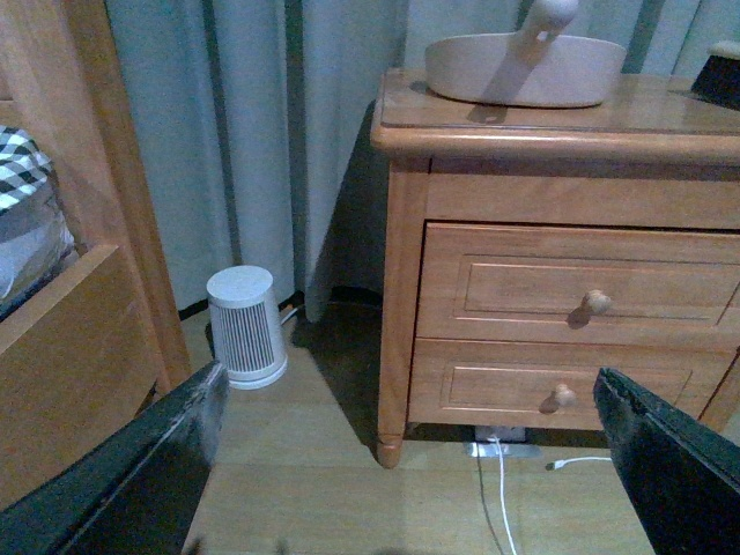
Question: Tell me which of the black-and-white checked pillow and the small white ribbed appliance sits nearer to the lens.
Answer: the black-and-white checked pillow

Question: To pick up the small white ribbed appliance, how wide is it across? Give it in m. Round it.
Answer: 0.12 m

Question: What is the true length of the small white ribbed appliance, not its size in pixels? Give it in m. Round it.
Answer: 0.23 m

